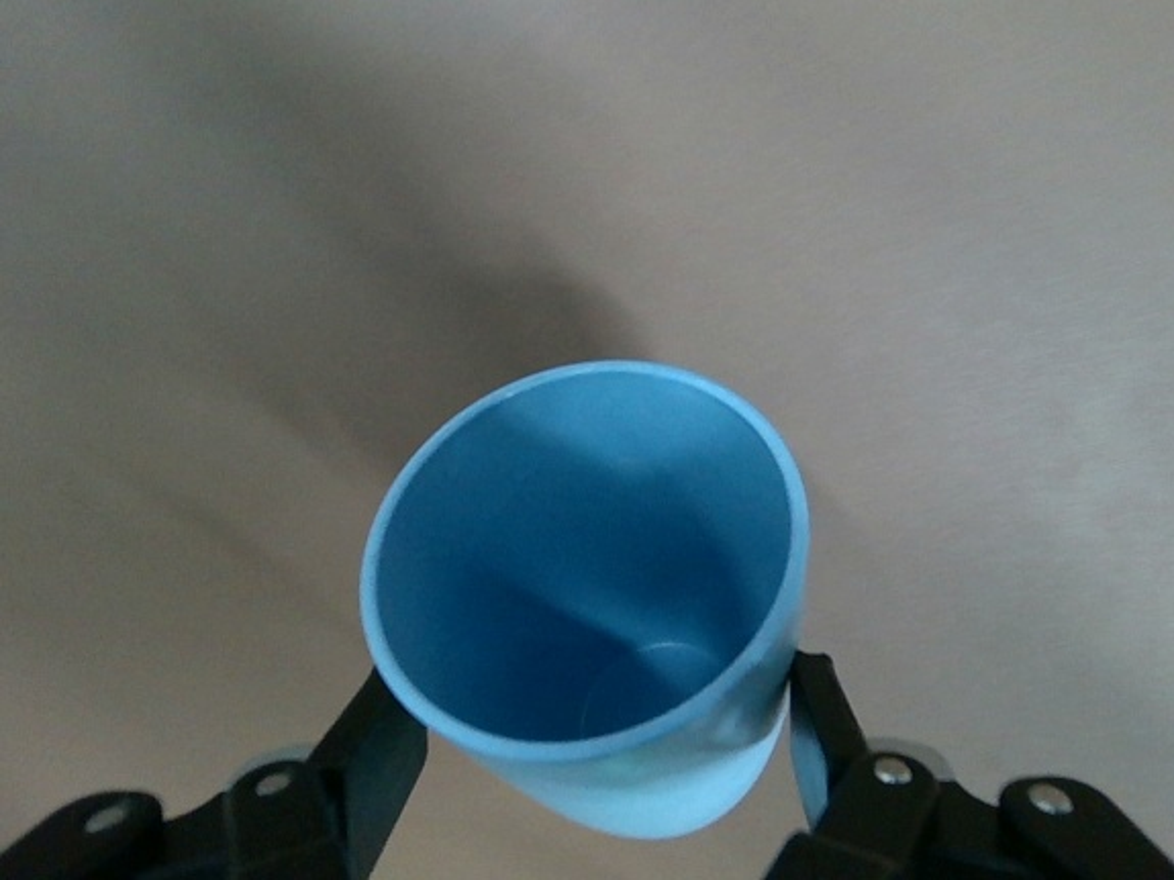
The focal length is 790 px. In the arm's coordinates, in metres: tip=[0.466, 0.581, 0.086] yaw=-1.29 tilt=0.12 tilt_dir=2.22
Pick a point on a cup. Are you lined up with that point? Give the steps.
Cup: at (587, 552)
Where the gripper would land: (606, 680)
Gap right in the picture ≈ -0.007 m
Gap up in the picture ≈ 0.023 m
Picture right, in the arm's axes = (cos(yaw), sin(yaw)) = (cos(-1.29), sin(-1.29)) = (0.277, -0.961)
Picture up, in the arm's axes = (-sin(yaw), cos(yaw)) = (0.961, 0.277)
Move = gap right * picture right + gap up * picture up = -0.007 * (0.277, -0.961) + 0.023 * (0.961, 0.277) = (0.020, 0.013) m
New position = tip + move = (0.466, 0.581) + (0.020, 0.013) = (0.486, 0.594) m
Distance to move = sqrt(0.020^2 + 0.013^2) = 0.024 m
Lined up (within 0.02 m)? 0.024 >= 0.02, so no
